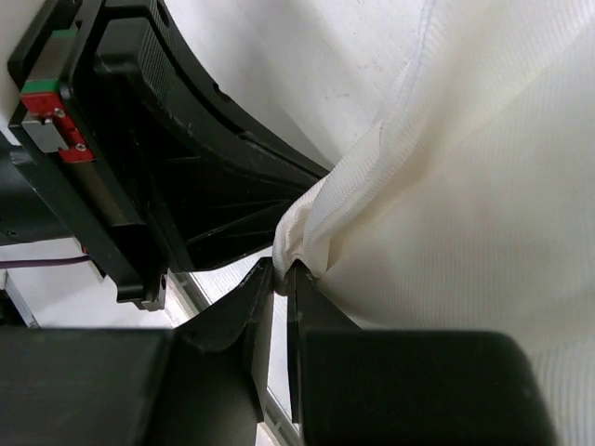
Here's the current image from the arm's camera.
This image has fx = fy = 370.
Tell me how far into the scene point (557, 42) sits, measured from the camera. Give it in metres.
~0.112 m.
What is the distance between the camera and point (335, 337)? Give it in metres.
~0.040 m.
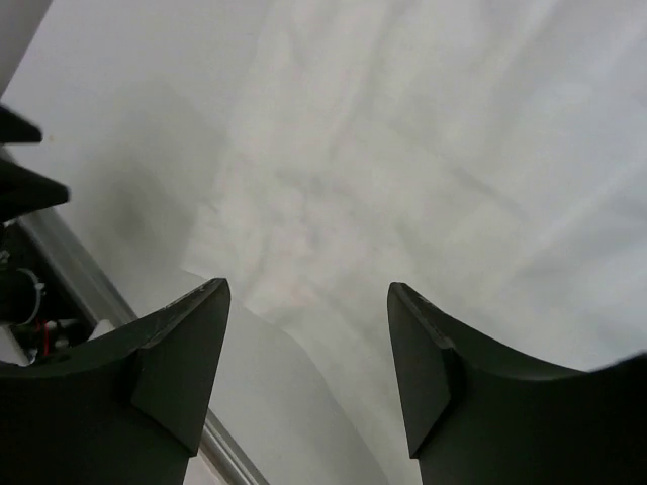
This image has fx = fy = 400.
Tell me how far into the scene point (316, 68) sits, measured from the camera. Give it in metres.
~0.349 m.
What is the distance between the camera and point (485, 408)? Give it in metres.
~0.065 m.
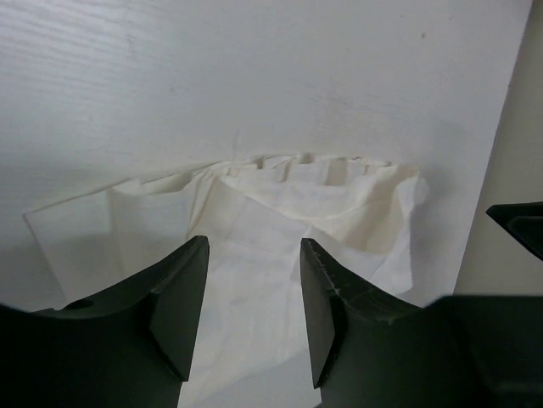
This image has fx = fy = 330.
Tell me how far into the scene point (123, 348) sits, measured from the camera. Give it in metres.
~0.065 m.
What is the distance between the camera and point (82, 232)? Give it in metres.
~0.186 m.
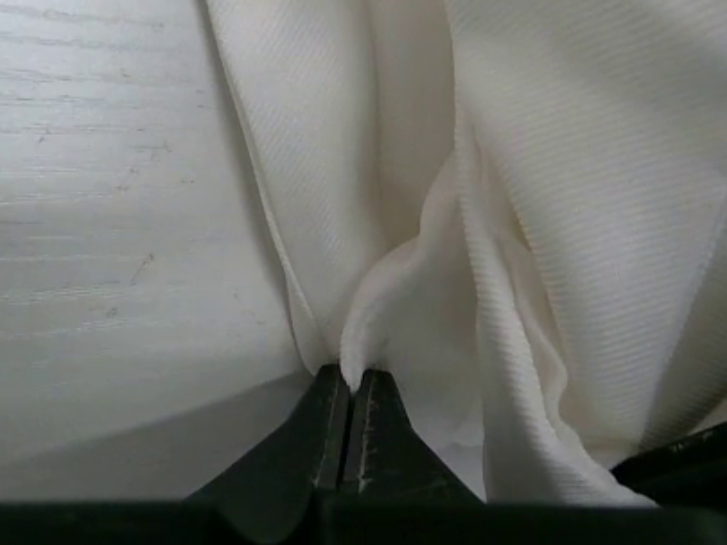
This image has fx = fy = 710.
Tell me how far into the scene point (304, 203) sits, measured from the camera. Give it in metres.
~0.134 m.
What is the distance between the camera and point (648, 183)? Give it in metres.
~0.107 m.
